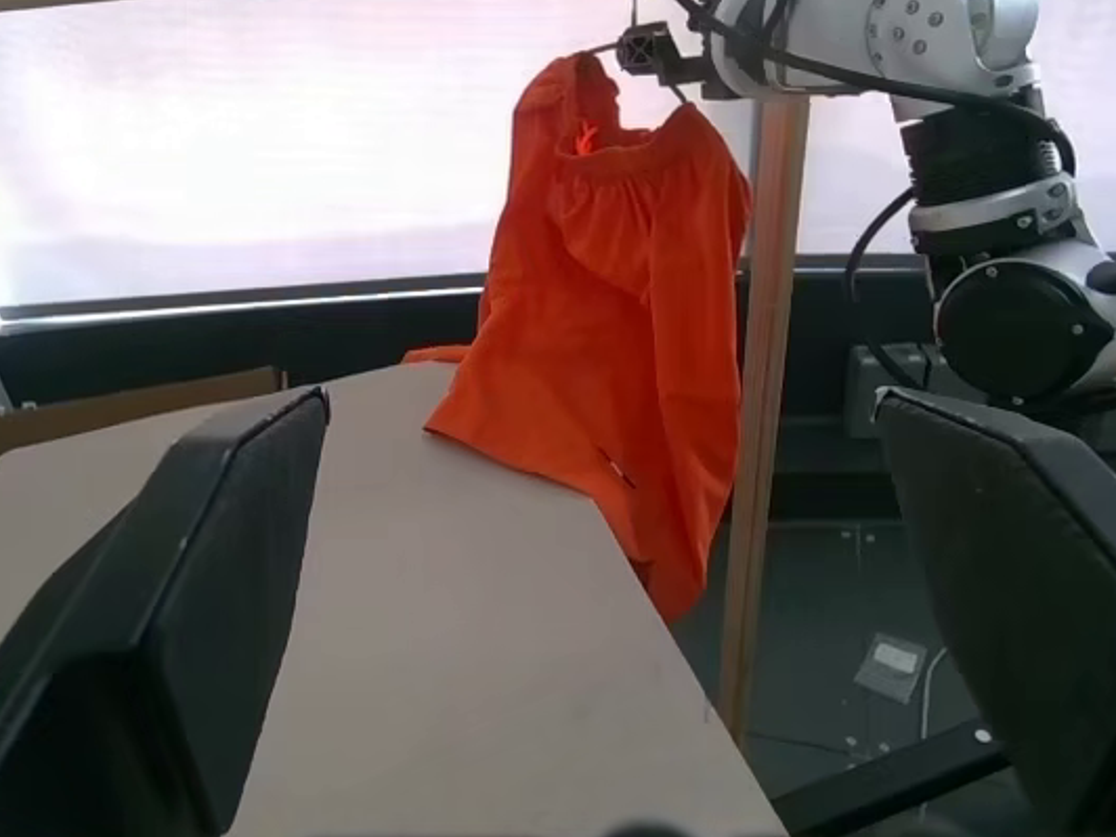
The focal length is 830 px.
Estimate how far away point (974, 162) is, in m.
0.358
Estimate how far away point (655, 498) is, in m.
0.556
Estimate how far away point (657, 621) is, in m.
0.427
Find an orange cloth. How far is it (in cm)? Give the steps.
Pixel: (594, 382)
Edges: (551, 480), (708, 125)
Apparent span = sqrt((708 - 551)^2 + (480 - 125)^2) = 388 px
Physical span ≈ 24.8 cm
Depth = focal length * physical span / apparent span = 830 * 24.8 / 388 = 53.1 cm
